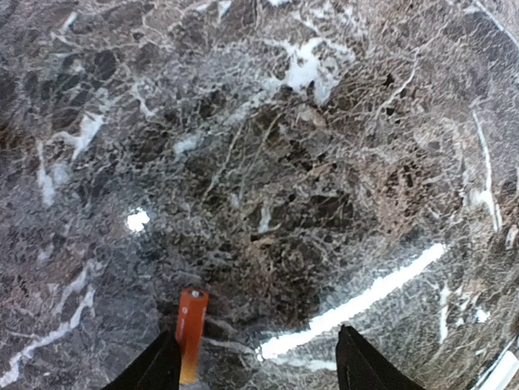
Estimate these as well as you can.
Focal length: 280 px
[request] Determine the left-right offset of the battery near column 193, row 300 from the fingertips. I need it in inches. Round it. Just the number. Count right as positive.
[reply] -1
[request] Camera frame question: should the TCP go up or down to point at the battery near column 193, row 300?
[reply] up
